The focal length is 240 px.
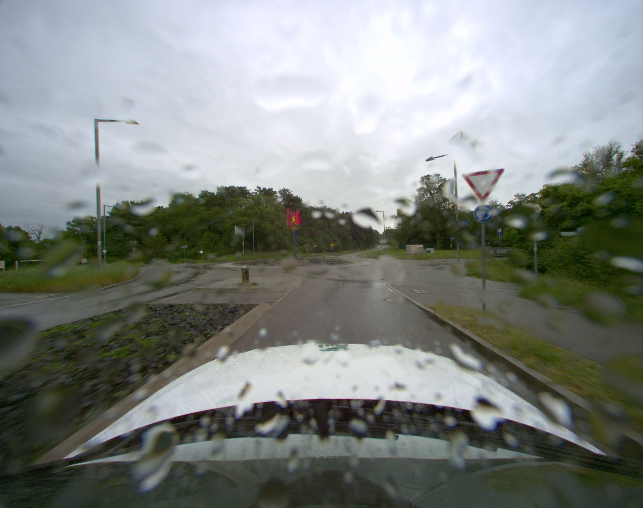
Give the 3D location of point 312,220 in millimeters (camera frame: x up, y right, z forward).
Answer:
(9959, -4304, 75882)

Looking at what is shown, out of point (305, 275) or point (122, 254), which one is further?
point (122, 254)

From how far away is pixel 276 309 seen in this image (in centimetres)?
661

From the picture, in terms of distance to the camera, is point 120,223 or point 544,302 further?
point 120,223

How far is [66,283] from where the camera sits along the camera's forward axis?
10.1 m

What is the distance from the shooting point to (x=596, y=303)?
6515 millimetres

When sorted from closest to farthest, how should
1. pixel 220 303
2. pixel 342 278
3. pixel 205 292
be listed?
pixel 220 303
pixel 205 292
pixel 342 278

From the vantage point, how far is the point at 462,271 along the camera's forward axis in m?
16.1

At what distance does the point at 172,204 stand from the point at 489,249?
83030mm

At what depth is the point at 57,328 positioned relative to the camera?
14.7 feet

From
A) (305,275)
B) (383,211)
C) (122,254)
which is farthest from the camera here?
(122,254)

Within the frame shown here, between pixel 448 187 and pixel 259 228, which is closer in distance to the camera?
pixel 448 187

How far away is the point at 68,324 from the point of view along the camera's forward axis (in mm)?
4802

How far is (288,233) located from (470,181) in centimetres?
5812

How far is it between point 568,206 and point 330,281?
64.5 ft

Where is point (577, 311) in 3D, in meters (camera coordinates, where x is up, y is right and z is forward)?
(-1.46, 6.27, 6.00)

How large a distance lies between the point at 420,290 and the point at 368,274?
7.00 m

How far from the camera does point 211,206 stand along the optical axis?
224 ft

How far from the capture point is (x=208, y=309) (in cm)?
584

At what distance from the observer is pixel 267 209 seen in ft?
188

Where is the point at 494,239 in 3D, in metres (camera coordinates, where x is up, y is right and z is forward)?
(3.85, 51.87, 74.26)

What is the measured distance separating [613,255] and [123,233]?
3221 inches

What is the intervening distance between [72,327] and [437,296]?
9047 mm
